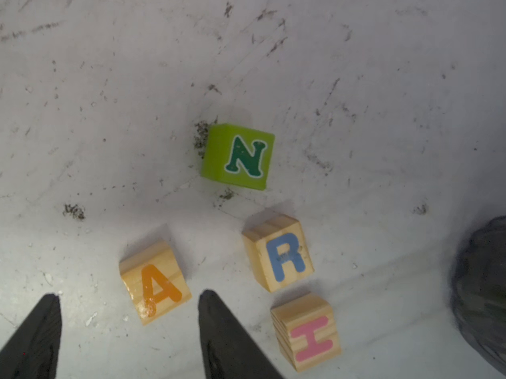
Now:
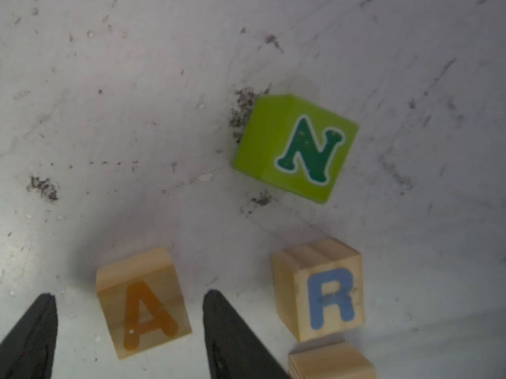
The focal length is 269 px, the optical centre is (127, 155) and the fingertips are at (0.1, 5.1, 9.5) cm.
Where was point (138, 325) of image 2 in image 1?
[153, 296]
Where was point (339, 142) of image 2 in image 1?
[264, 148]
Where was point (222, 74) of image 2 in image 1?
[183, 115]
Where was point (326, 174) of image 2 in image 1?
[260, 170]
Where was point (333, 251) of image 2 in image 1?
[281, 223]
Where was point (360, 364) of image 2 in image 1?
[320, 304]
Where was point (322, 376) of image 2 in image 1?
[294, 317]
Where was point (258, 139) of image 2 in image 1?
[213, 154]
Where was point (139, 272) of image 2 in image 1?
[148, 258]
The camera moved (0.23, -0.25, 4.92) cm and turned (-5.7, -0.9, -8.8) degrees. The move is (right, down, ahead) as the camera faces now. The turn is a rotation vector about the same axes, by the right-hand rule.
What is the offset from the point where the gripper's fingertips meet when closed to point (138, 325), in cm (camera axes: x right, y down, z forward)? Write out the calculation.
In image 1: (153, 296)
Lens distortion: small
With the camera's turn undone = (153, 296) rotated by (5.7, 0.9, 8.8) degrees = (137, 266)
Shift in y = 266 - 325 = -59 px
Pixels from centre = 266 - 155 = 111 px
Depth = (focal length * move down - pixels from centre * move ahead) / shift = (269 * (-0.25) - 111 * 4.92) / (-59) = (-67.25 - 546.12) / (-59) = -613.37 / (-59) = 10.4 cm
Right of the camera ~ 0.4 cm
Down from the camera ~ 6.1 cm
Offset = (right, down, depth) - fingertips = (0.4, 6.1, 10.4) - (0.1, 5.1, 9.5) = (0.3, 1.0, 0.9) cm
Would the fingertips close on that exact spot? maybe
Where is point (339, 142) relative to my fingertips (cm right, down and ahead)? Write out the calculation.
In image 1: (264, 148)
Lens distortion: small
With the camera's turn undone = (264, 148) rotated by (5.7, 0.9, 8.8) degrees = (271, 143)
Shift in x = 271 - 339 = -68 px
Pixels from centre = 271 - 127 = 144 px
Depth = (focal length * move right - pixels from centre * move ahead) / shift = (269 * 0.23 - 144 * 4.92) / (-68) = (61.87 - 708.48) / (-68) = -646.61 / (-68) = 9.5 cm
Right of the camera = (x - centre x) * depth / focal length = (339 - 127) * 9.5 / 269 = 7.5 cm
Down from the camera = (y - centre y) * depth / focal length = (142 - 155) * 9.5 / 269 = -0.5 cm
Offset = (right, down, depth) - fingertips = (7.5, -0.5, 9.5) - (0.1, 5.1, 9.5) = (7.4, -5.6, 0.0) cm
Would the fingertips close on that exact spot? no
